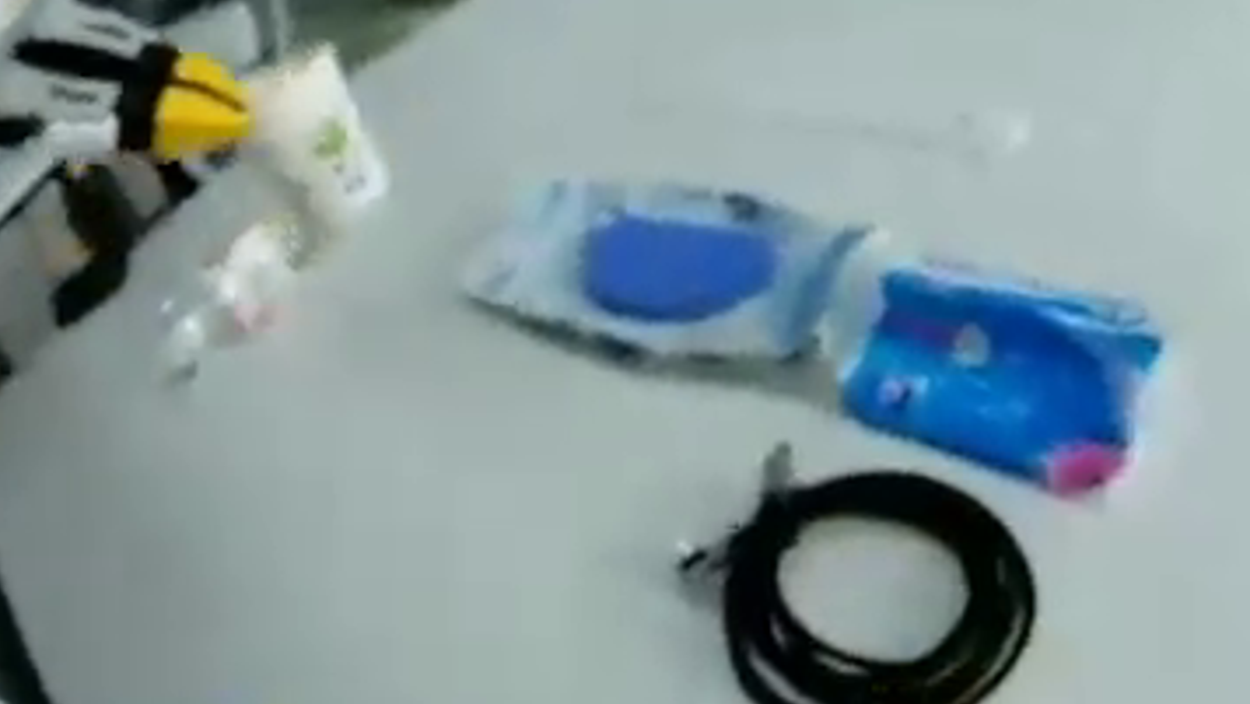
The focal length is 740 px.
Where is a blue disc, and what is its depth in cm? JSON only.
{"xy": [649, 267], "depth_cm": 37.9}
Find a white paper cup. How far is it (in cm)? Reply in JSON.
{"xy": [309, 134], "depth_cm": 32.3}
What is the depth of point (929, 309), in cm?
28.5
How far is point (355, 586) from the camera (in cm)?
31.4
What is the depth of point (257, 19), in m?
1.513
